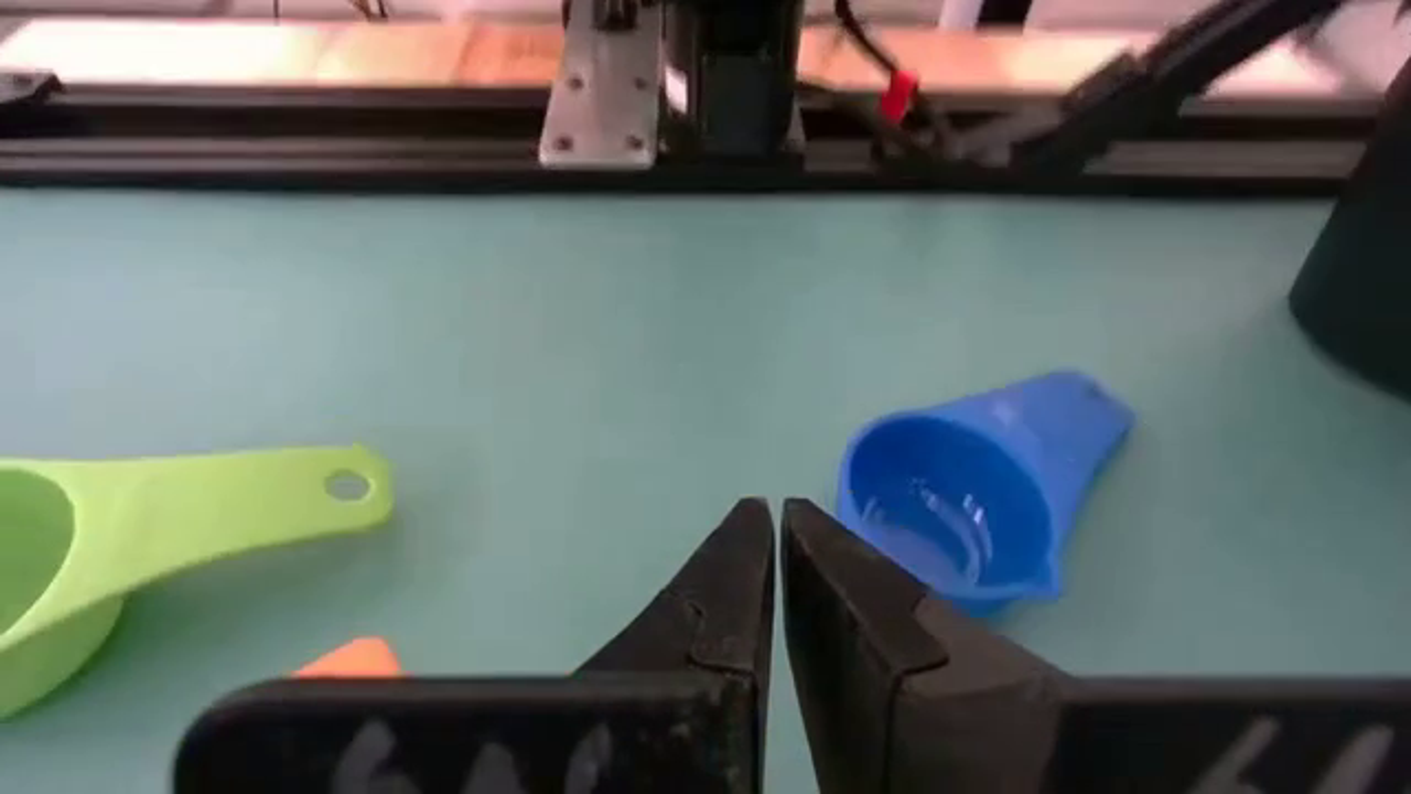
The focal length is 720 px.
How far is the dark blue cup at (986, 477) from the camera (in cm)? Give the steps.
Physical size ≈ 6.0 cm
Endpoints: (869, 425), (1076, 517)
Size in pixels = √((1076 - 869)² + (517 - 425)²) = 227 px
Distance = focal length × physical size / size in pixels = 720 × 6.0 / 227 = 19.0 cm
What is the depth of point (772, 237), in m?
0.30
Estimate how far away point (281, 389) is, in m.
0.24
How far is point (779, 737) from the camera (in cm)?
17.9
